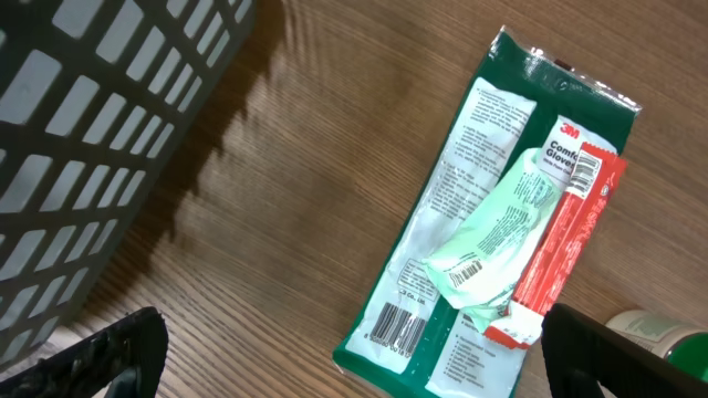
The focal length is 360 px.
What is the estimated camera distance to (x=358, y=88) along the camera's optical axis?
29.5 centimetres

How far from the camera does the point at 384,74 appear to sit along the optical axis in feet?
0.973

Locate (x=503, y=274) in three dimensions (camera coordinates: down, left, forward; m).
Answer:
(0.051, -0.101, 0.244)

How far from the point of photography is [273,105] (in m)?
0.291

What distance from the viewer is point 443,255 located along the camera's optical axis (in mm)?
251

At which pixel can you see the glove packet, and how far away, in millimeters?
(487,222), 256 millimeters

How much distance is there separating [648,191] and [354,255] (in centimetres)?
25.4

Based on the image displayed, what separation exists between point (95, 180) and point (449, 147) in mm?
237

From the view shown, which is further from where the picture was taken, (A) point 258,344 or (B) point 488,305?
(A) point 258,344

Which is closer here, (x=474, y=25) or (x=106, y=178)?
(x=106, y=178)

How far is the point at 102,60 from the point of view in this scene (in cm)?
15.9

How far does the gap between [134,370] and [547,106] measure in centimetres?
31.3

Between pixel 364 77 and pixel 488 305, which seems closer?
pixel 488 305

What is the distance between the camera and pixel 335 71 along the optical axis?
29.5 centimetres

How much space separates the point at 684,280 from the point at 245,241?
36.4 centimetres

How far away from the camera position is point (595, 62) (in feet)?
1.001

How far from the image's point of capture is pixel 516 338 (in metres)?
0.241

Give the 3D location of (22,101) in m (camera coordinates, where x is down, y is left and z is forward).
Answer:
(-0.037, 0.126, 0.134)
